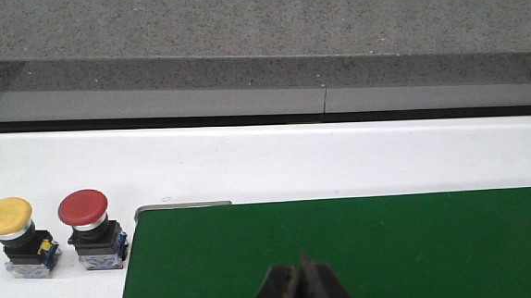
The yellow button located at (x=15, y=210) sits 0.37 m from the camera.
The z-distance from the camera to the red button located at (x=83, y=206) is 0.37 m.
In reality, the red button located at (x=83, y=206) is 0.04 m wide.
